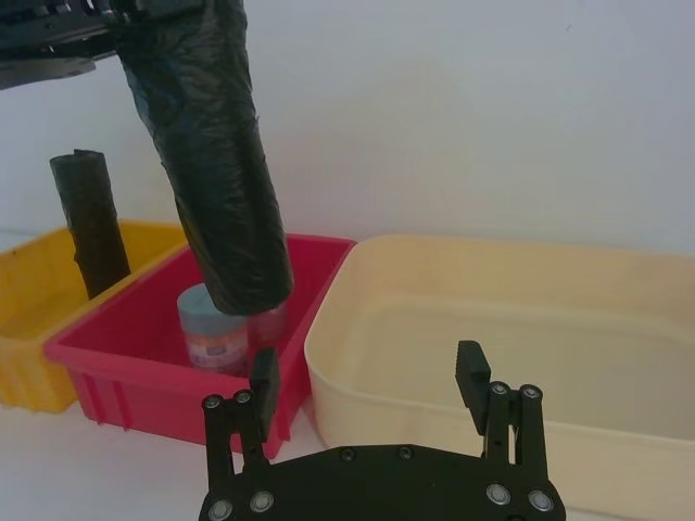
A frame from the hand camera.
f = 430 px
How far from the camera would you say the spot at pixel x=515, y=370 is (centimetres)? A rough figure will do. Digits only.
38
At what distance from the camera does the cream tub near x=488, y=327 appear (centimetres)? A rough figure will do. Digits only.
43
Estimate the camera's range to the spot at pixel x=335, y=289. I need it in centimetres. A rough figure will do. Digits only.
36
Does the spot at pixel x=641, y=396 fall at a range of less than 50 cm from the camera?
Yes.
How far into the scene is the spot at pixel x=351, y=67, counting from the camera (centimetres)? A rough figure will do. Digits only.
45
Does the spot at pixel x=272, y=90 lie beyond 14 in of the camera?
Yes.
